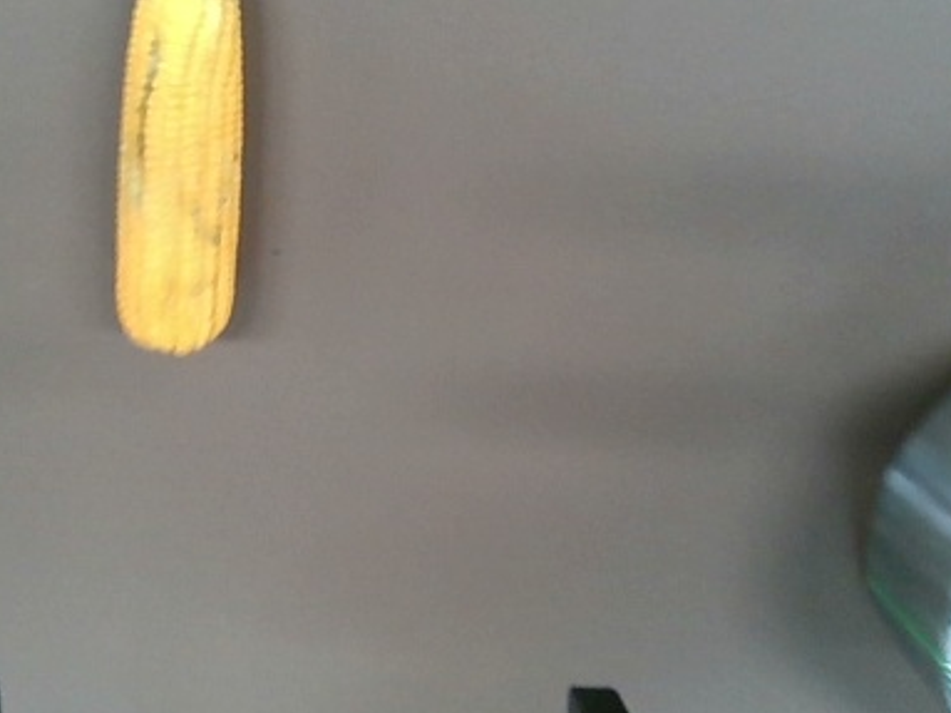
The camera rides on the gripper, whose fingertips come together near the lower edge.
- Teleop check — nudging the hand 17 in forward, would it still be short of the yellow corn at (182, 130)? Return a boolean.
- false
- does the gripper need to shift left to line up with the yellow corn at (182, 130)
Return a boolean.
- true
